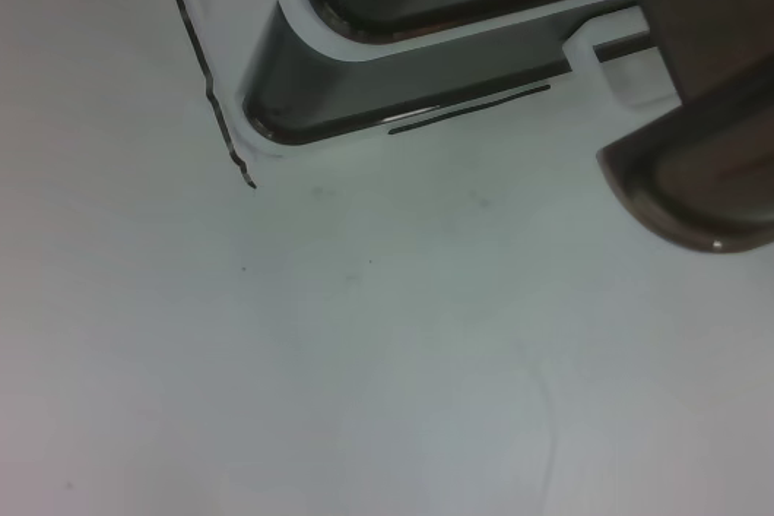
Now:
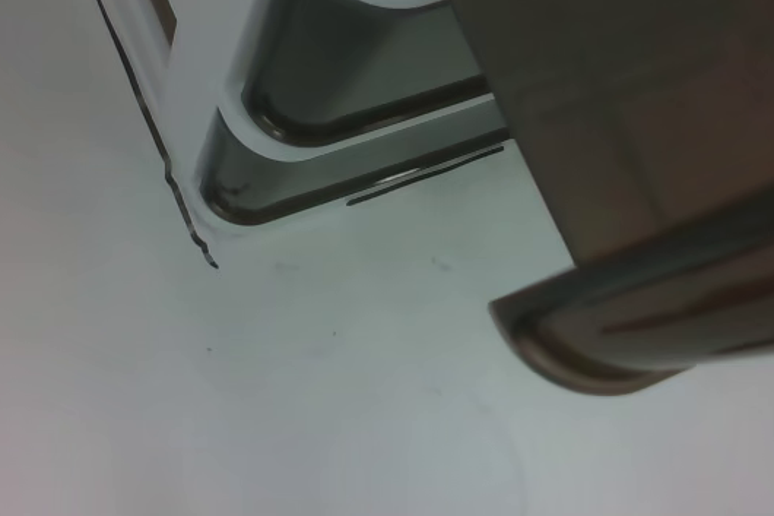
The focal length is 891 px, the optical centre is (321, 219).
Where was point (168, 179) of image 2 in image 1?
[209, 95]
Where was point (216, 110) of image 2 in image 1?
[276, 5]
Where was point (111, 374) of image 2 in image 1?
[143, 289]
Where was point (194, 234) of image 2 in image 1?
[234, 153]
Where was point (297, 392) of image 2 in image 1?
[330, 319]
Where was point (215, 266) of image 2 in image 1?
[253, 186]
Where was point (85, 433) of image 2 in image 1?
[115, 346]
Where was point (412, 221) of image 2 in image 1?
[455, 154]
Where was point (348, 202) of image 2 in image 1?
[390, 130]
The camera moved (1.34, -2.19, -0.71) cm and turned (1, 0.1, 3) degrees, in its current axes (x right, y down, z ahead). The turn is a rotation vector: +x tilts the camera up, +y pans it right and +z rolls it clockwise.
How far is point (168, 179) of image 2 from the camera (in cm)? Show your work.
Same point in image 1: (209, 95)
Lens distortion: small
Corrected for the turn = (209, 95) rotated by (-1, -0.1, -3) degrees = (202, 117)
Parallax in y = 117 - 179 = -62 px
Pixels from centre = 117 - 219 = -102 px
Depth = (focal length · move down - pixels from centre · move ahead) / parallax = (891 · (-2.19) - (-102) · (-0.71)) / (-62) = (-1951.29 - 72.42) / (-62) = -2023.71 / (-62) = 32.6 cm
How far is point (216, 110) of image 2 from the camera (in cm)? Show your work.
Same point in image 1: (276, 5)
Lens distortion: small
Corrected for the turn = (276, 5) rotated by (-1, -0.1, -3) degrees = (264, 24)
Parallax in y = 24 - 110 = -86 px
Pixels from centre = 24 - 219 = -195 px
Depth = (focal length · move down - pixels from centre · move ahead) / parallax = (891 · (-2.19) - (-195) · (-0.71)) / (-86) = (-1951.29 - 138.45) / (-86) = -2089.74 / (-86) = 24.3 cm
